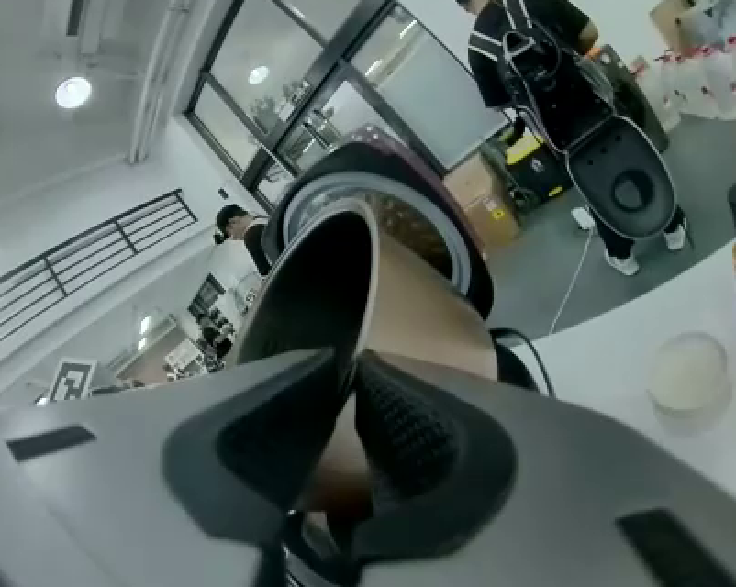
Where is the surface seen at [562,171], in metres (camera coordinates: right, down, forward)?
(1.665, -0.924, 1.905)

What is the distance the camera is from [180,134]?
3479 mm

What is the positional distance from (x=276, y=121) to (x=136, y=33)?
9.073 feet

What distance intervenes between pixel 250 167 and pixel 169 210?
73.43 inches

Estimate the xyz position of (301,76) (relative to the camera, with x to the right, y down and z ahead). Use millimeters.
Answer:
(-816, -2638, 2639)

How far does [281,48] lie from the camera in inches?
96.81

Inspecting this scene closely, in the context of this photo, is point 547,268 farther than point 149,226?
No

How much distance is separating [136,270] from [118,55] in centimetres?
339.1

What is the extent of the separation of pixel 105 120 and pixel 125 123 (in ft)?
1.43

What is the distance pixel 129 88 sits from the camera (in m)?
2.80

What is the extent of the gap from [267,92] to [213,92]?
3.777ft

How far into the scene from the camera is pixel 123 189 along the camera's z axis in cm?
354.8

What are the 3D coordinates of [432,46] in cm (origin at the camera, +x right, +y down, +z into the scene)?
(70.2, -240.5, 201.2)

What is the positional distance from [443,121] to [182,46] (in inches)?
152.30

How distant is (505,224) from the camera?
218.6 centimetres

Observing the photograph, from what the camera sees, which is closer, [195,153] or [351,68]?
[351,68]

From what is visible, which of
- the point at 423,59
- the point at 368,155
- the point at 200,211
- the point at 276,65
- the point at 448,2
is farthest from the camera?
the point at 200,211

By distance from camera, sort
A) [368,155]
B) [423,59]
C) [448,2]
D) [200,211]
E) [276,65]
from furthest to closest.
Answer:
[200,211], [276,65], [423,59], [448,2], [368,155]

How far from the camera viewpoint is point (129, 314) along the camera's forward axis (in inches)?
150.17

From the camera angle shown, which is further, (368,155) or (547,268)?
(547,268)

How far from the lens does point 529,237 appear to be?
2067 mm

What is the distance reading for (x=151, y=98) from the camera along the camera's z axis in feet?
9.31

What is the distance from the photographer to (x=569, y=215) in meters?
1.79
